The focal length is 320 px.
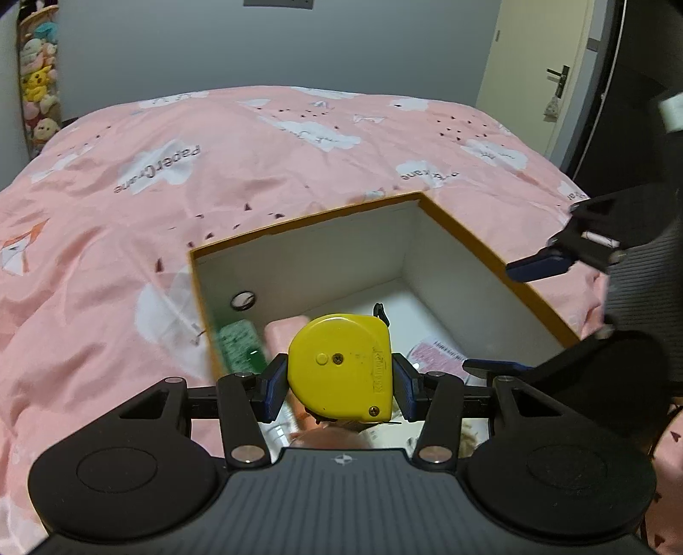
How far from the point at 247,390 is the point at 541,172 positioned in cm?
98.2

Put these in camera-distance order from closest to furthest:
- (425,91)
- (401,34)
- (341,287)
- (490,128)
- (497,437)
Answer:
1. (497,437)
2. (341,287)
3. (490,128)
4. (401,34)
5. (425,91)

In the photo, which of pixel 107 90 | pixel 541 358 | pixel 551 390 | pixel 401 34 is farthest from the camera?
pixel 401 34

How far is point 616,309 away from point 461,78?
105.39 inches

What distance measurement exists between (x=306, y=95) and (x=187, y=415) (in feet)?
3.781

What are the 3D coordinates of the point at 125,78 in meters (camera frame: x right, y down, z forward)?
(-1.301, -1.209, 1.312)

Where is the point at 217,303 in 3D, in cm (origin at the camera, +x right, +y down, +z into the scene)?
(-10.7, 2.2, 26.0)

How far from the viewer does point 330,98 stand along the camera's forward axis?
1.023 m

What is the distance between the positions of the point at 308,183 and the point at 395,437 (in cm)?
39.7

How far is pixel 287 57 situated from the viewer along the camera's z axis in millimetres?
1635

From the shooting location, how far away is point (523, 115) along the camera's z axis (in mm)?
1844

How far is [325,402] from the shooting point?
13.1 centimetres

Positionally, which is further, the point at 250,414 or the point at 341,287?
the point at 341,287

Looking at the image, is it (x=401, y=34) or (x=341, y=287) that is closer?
(x=341, y=287)

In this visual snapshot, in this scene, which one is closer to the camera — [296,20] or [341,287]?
[341,287]

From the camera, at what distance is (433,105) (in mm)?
1019

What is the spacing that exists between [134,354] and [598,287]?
19.84 inches

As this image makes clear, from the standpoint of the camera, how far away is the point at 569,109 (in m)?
1.461

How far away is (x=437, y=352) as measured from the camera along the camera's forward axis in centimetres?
27.7

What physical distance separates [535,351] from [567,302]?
100mm

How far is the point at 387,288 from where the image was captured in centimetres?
35.4

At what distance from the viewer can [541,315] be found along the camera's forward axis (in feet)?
0.665

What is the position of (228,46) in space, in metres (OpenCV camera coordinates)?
(-0.675, -1.390, 1.456)
